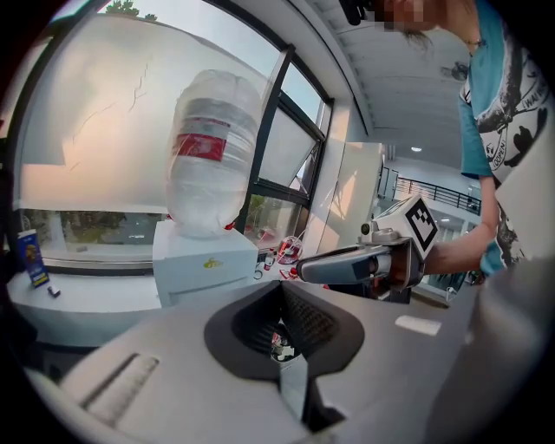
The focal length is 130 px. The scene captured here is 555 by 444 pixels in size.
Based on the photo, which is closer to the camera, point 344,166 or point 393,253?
point 393,253

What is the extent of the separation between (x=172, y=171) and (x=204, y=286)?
1.007ft

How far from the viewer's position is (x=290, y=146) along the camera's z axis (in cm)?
123.4

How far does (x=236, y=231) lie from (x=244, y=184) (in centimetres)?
19.7

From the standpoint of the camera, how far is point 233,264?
1.153 feet

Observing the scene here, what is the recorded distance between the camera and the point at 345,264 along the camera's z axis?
0.426ft

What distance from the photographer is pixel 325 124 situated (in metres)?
1.44

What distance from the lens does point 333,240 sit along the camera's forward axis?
139.7 cm

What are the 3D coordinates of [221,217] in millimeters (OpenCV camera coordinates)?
(-156, -7, 335)

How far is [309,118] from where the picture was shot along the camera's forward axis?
46.02 inches

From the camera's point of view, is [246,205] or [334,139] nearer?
[246,205]

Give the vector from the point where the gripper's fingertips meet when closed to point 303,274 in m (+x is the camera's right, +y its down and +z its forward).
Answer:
(0.021, 0.012, 0.037)

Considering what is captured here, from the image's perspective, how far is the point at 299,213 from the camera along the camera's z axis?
5.563 feet

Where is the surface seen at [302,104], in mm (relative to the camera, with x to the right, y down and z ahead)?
(261, -1334, 1212)

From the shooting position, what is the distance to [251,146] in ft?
1.16

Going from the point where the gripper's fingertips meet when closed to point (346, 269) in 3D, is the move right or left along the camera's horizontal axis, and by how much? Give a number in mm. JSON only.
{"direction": "right", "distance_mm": 66}

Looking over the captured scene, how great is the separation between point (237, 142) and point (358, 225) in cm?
132.8

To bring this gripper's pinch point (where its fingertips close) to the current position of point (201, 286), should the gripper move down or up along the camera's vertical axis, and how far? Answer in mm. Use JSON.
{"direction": "down", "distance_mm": 125}

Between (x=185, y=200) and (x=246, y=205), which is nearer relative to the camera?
(x=185, y=200)

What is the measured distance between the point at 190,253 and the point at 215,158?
0.757ft

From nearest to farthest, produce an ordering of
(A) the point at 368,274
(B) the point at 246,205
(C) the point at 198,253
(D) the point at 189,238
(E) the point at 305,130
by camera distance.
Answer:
(A) the point at 368,274
(C) the point at 198,253
(D) the point at 189,238
(B) the point at 246,205
(E) the point at 305,130

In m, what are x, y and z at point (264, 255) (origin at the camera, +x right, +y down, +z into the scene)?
(-0.133, 0.306, 1.093)

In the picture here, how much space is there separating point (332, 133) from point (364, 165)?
2.007 feet

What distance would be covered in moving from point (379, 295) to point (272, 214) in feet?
4.75

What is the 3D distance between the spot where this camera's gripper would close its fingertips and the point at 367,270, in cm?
9.3

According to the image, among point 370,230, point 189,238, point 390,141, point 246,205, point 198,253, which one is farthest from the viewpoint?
point 390,141

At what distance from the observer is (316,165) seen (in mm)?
1512
